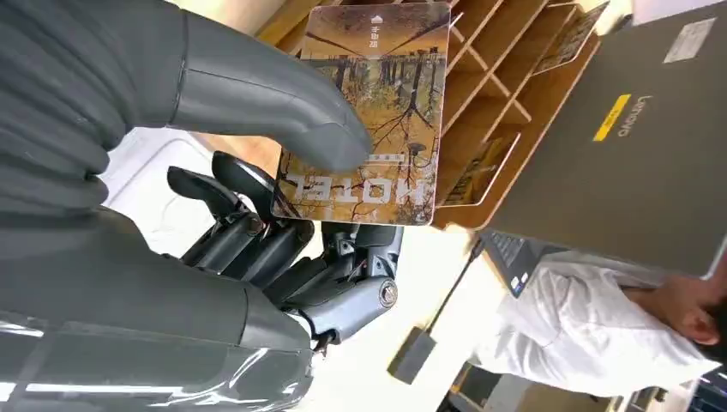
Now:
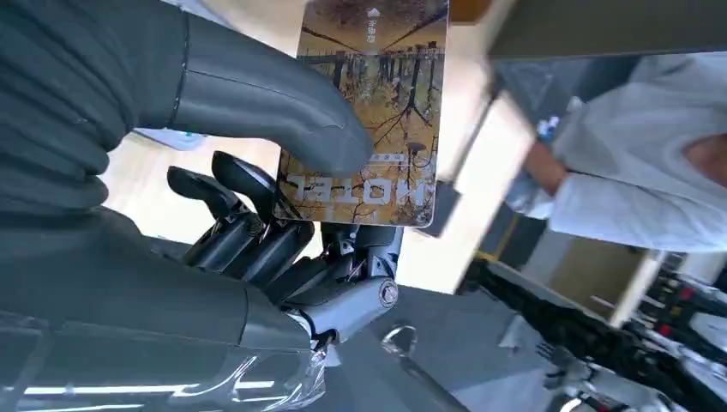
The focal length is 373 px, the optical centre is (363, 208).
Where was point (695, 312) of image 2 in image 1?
out of view
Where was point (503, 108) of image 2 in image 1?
[481, 263]
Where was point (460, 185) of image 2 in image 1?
[436, 332]
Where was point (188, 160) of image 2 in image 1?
hidden
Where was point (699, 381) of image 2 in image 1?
out of view
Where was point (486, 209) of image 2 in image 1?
[458, 356]
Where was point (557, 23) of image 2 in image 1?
[533, 209]
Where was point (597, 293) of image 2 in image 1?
out of view
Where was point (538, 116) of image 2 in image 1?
[511, 272]
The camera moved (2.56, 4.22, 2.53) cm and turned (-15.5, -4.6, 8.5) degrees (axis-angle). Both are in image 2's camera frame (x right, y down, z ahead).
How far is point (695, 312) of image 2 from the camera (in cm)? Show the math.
Match in image 1: out of view, so can't triangulate
Depth ≈ 326.9 cm
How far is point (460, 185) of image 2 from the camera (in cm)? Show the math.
Match in image 1: (436, 332)
Lens distortion: small
With the camera's turn undone = (436, 332) rotated by (15.5, 4.6, -8.5) degrees = (473, 215)
Parallax in y = 215 - 185 = 30 px
Pixels from centre = 215 - 208 = 7 px
Depth = (focal length * move down - pixels from centre * move ahead) / parallax = (373 * 4.22 - 7 * 2.53) / 30 = (1574.06 - 17.71) / 30 = 1556.35 / 30 = 51.9 cm
